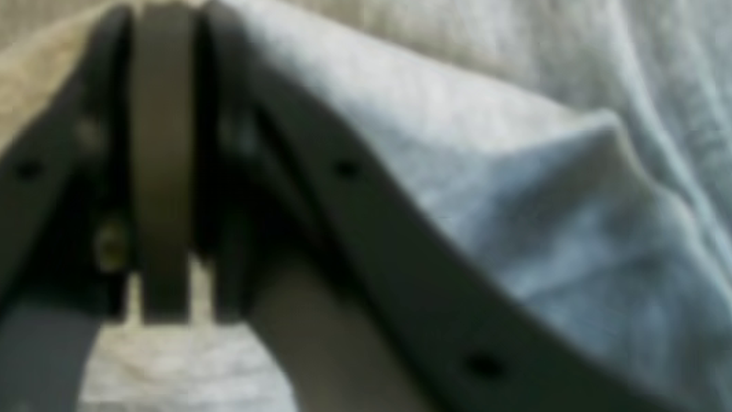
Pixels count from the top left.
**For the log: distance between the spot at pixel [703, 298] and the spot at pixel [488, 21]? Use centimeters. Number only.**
7.3

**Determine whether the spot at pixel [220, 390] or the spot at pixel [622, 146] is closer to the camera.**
spot at pixel [622, 146]

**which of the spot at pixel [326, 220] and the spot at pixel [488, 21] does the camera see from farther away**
spot at pixel [488, 21]

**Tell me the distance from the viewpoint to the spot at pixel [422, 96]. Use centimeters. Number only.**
17.0

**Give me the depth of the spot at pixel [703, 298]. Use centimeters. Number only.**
16.6

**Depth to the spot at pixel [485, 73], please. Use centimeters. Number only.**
18.2

